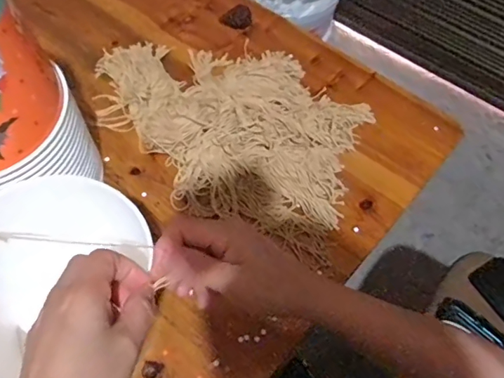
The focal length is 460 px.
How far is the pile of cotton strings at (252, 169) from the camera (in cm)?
56.6
